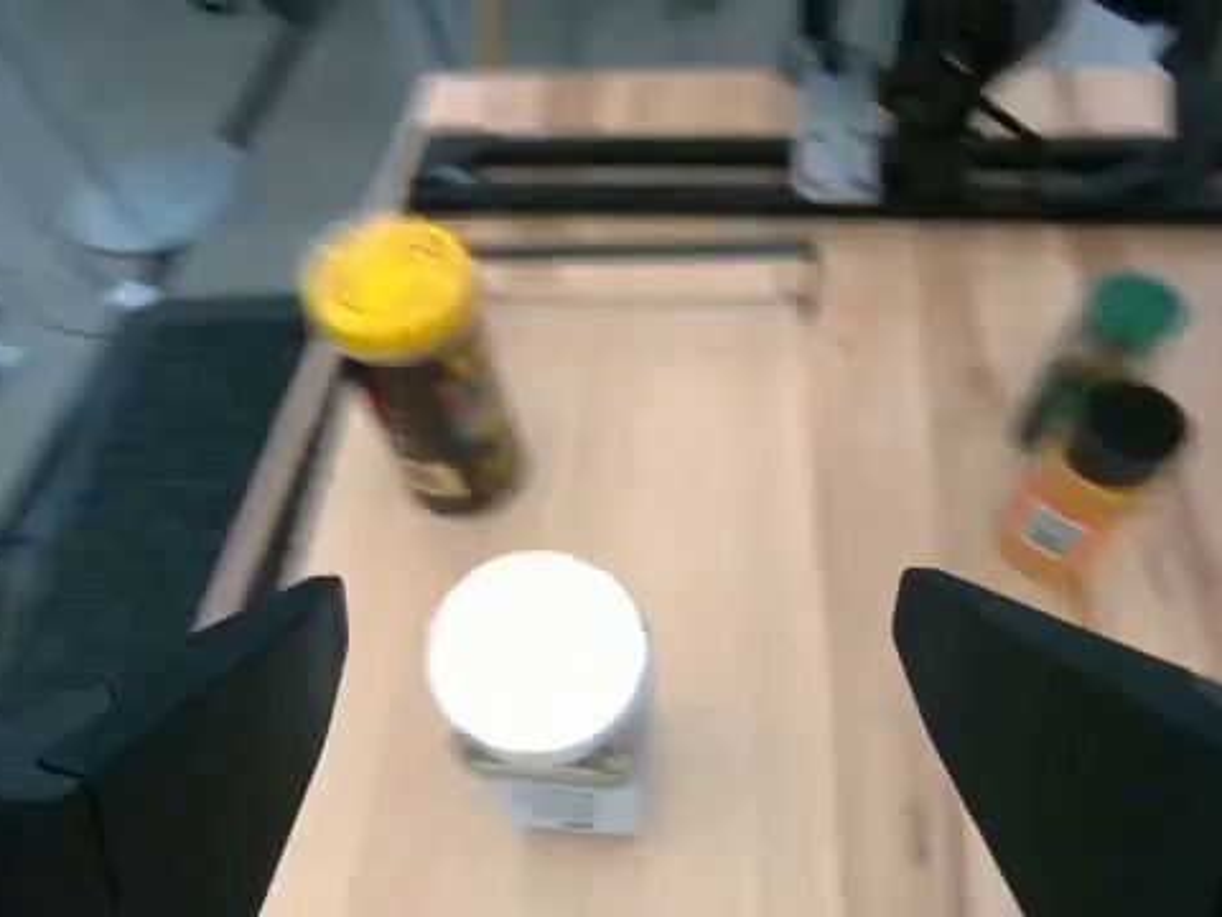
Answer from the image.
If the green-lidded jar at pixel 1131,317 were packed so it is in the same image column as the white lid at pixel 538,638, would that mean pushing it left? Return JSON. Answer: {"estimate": "yes"}
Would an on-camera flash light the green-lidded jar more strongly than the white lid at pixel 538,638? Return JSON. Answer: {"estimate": "no"}
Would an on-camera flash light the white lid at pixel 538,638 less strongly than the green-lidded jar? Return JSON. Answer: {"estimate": "no"}
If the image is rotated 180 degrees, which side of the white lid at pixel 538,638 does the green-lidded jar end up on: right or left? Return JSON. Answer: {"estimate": "left"}
